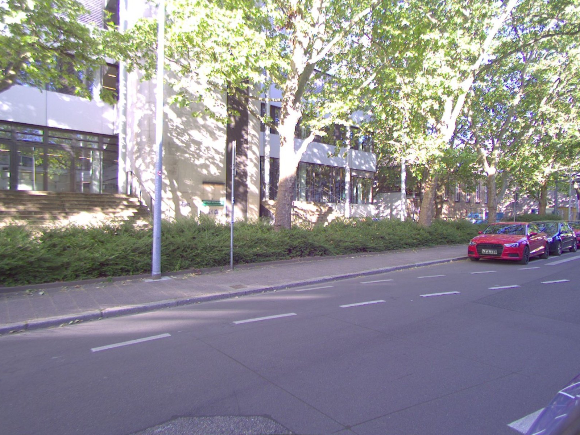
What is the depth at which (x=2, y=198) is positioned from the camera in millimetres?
12608

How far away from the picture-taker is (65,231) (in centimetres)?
799

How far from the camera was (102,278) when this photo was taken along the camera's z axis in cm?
737

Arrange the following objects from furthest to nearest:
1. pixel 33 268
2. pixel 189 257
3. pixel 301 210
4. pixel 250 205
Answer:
pixel 301 210
pixel 250 205
pixel 189 257
pixel 33 268

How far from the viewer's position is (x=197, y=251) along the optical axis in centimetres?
910

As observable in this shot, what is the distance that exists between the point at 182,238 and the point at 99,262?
2.27m

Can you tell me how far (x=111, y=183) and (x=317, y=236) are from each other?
593 inches

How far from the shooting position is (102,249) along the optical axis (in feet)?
25.9

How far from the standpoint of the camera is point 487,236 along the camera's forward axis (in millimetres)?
12858

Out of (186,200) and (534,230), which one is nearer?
(534,230)

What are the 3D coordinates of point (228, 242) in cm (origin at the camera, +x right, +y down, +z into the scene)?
(-167, 64, 962)

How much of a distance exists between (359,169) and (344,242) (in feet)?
71.5

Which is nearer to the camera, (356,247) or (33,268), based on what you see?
(33,268)

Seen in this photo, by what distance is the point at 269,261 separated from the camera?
10.2 meters

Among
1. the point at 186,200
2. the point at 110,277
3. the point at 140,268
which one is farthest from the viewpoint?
the point at 186,200

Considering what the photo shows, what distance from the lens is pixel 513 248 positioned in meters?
12.1

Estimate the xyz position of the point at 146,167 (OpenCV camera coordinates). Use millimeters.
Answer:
(-6600, -2202, 16326)

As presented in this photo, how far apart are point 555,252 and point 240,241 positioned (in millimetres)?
14496

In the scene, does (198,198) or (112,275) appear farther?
(198,198)

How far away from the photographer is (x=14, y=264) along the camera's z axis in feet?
21.0

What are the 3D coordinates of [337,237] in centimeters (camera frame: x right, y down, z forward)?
(168, 67, 1285)

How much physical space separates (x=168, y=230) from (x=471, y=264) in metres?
9.51

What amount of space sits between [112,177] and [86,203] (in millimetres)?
7897
